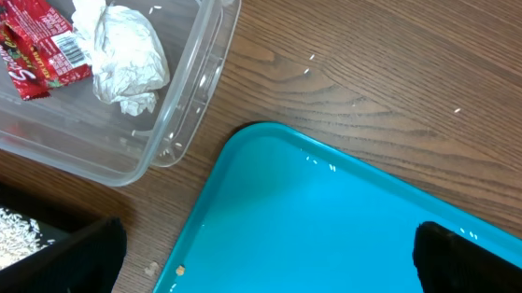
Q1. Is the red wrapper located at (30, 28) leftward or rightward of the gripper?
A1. left

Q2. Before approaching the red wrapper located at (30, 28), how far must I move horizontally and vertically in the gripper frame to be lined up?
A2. left: 19.2 centimeters and up: 3.7 centimeters

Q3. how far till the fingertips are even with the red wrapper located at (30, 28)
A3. 17.8 centimeters

